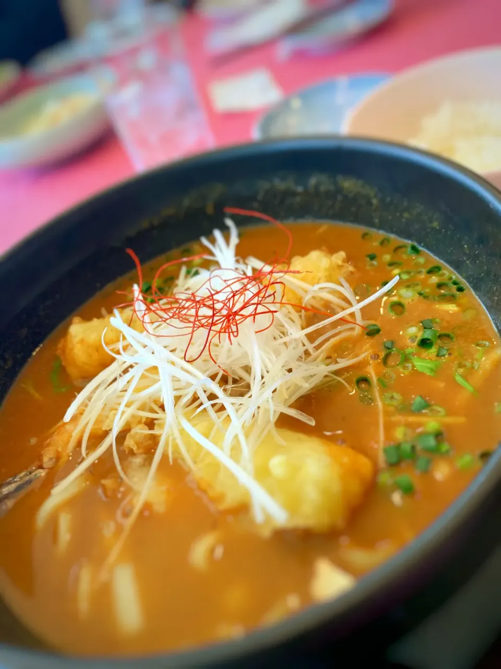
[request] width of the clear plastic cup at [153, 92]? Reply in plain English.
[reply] 65 millimeters
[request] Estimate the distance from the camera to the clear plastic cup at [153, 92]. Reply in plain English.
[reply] Somewhere near 630 millimeters.
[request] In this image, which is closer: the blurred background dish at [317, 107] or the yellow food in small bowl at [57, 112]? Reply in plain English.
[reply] The blurred background dish is closer.
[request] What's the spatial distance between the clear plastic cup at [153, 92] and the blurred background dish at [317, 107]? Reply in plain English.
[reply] Around 128 millimeters.
